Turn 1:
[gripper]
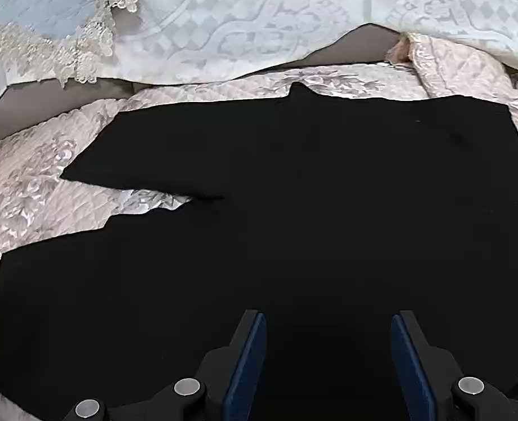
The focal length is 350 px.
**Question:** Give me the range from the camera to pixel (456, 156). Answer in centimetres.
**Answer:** 26.9cm

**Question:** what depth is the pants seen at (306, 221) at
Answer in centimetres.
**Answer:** 25.5cm

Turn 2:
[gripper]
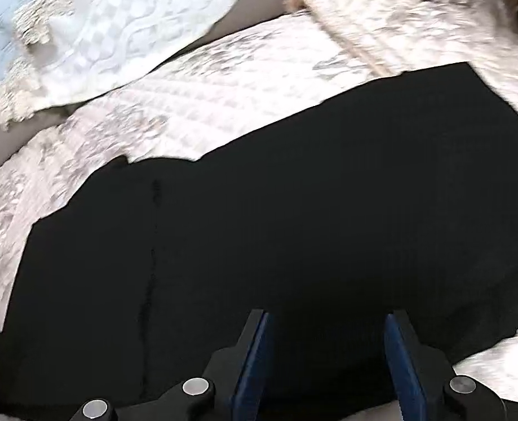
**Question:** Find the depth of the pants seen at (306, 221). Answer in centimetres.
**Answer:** 18.0cm

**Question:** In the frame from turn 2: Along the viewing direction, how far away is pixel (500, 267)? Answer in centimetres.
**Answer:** 12.2cm

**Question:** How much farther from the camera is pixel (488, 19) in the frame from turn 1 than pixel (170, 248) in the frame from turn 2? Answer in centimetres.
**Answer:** 19.1cm

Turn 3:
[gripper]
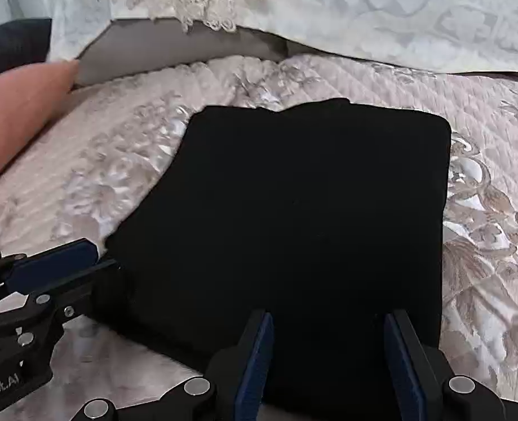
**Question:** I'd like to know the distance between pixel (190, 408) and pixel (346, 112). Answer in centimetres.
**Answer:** 22.1cm

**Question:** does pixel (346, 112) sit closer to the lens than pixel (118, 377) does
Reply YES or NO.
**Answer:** NO

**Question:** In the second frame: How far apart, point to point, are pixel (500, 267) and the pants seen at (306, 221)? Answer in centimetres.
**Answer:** 9.9cm

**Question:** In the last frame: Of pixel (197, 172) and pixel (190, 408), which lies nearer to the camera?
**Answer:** pixel (190, 408)

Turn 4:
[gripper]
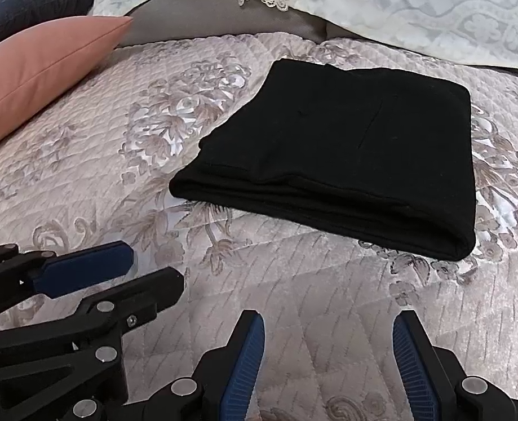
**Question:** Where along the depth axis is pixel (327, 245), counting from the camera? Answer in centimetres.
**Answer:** 20.4cm

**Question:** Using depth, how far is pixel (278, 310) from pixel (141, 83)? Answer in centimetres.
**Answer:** 45.1cm

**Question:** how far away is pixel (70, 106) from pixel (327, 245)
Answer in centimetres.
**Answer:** 50.4cm

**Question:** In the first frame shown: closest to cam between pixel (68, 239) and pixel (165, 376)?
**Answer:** pixel (165, 376)

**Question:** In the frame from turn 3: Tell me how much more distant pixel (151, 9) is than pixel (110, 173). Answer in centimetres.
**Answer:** 12.5cm

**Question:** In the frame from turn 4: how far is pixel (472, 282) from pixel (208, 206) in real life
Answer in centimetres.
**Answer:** 18.3cm

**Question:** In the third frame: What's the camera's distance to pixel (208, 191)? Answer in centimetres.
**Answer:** 22.1cm

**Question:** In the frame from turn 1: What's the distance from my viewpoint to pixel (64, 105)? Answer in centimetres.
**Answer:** 66.0cm

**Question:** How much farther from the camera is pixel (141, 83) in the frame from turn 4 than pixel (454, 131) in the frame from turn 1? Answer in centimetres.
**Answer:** 20.0cm

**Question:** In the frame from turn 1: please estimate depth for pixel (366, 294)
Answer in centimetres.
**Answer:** 19.4cm

